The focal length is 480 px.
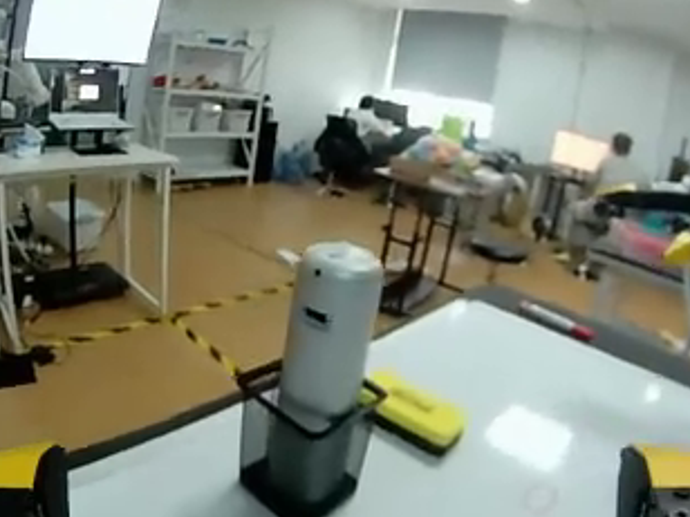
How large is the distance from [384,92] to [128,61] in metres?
4.220

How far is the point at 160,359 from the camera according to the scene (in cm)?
177.8

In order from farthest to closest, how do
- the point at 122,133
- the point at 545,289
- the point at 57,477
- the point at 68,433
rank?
the point at 545,289 → the point at 122,133 → the point at 68,433 → the point at 57,477

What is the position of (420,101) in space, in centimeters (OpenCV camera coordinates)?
(86.6, -181.2, 523.3)

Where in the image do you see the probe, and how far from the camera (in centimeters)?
(328, 334), 26.5 centimeters

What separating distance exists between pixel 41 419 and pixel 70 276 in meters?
1.035

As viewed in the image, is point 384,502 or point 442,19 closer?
point 384,502

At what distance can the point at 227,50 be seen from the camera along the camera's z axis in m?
4.397

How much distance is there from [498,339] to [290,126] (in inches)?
203.12

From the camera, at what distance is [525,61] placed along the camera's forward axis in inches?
174.16

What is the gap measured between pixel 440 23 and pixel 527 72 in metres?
1.208

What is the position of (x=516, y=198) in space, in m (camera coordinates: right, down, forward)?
(1.418, -0.497, 3.730)

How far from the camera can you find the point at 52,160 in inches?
60.88

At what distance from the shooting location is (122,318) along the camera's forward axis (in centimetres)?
199.9

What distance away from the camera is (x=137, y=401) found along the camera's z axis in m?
1.504

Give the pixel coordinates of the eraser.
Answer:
(417, 408)

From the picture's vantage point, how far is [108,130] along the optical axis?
179.1cm

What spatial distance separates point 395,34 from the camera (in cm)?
547.8

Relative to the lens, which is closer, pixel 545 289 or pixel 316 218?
pixel 545 289
